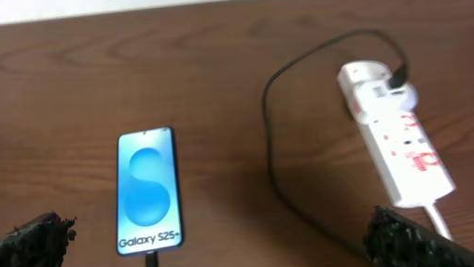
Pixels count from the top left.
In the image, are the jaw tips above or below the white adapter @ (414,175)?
Below
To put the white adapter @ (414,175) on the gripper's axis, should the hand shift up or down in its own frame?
Down
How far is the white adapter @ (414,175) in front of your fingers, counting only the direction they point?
About 21.6 centimetres
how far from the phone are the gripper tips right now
About 27.6 centimetres
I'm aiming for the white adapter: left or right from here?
Right
